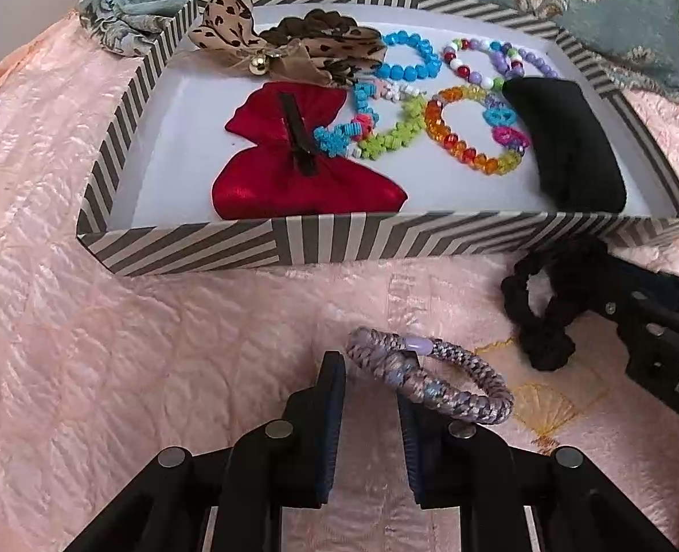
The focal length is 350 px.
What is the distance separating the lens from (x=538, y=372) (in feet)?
0.41

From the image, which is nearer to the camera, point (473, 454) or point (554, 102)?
point (473, 454)

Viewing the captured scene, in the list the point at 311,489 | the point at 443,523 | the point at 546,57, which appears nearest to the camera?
the point at 311,489

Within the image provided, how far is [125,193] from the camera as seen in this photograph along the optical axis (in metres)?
0.14

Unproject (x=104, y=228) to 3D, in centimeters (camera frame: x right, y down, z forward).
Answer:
(-9.9, -1.9, 12.3)

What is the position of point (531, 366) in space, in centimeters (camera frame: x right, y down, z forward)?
(7.9, 3.8, 12.7)

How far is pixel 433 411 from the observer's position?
0.279ft

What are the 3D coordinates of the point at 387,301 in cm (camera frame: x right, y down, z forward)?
(1.9, 1.0, 13.7)

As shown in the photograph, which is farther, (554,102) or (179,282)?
(554,102)

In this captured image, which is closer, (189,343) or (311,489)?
(311,489)

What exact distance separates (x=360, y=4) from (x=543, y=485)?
1.025ft

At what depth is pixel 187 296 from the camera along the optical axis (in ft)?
0.42

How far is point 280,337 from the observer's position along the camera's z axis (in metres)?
0.13

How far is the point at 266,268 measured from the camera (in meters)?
0.14

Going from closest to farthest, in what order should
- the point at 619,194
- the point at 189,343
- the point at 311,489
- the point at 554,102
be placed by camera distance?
the point at 311,489 → the point at 189,343 → the point at 619,194 → the point at 554,102

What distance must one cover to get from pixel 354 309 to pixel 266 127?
3.97 inches

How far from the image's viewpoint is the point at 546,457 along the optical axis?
0.06 m

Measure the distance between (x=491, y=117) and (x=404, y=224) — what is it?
13.1 centimetres

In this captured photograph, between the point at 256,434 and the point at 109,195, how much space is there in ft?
0.39

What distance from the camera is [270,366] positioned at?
4.73 inches

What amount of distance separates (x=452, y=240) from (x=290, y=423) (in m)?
0.09

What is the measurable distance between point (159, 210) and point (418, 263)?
122mm

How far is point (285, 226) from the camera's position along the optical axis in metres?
0.11
